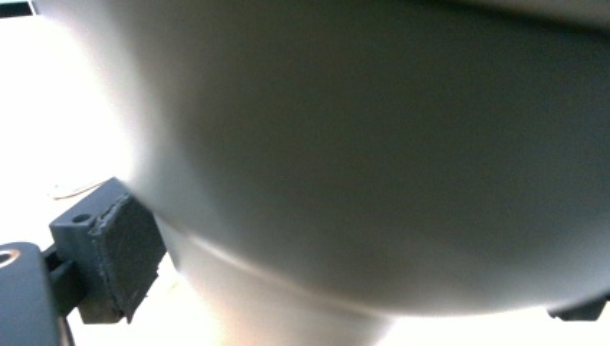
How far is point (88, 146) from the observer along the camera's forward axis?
0.192 m

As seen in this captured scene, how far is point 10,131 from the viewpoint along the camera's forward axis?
0.647 feet

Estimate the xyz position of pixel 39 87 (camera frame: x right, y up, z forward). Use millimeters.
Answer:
(-203, 66, 236)

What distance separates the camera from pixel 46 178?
0.170 m

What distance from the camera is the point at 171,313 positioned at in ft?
0.417

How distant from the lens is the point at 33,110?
8.48 inches

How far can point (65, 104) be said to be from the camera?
222 millimetres

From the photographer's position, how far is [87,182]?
0.170 m

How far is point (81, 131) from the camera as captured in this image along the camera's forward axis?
0.662 feet

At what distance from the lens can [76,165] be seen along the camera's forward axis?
0.587 ft
